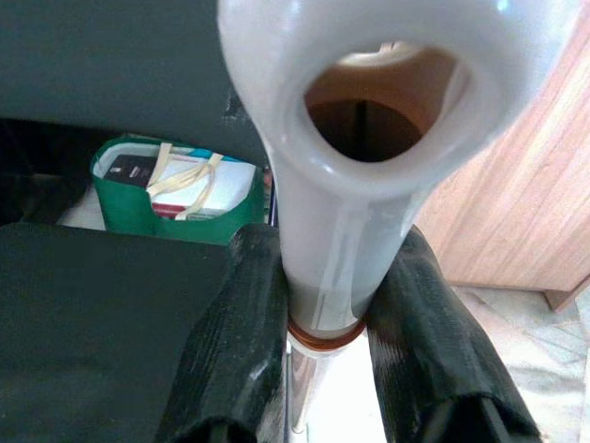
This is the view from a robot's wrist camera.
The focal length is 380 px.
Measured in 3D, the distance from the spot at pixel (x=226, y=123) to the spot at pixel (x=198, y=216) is 463 mm.
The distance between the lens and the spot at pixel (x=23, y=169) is 933 mm.
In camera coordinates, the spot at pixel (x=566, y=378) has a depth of 834 mm.
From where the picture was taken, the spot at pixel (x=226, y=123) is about 341 mm away.
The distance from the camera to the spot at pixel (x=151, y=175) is 845 mm.
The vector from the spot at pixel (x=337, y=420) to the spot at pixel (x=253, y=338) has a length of 777 mm.
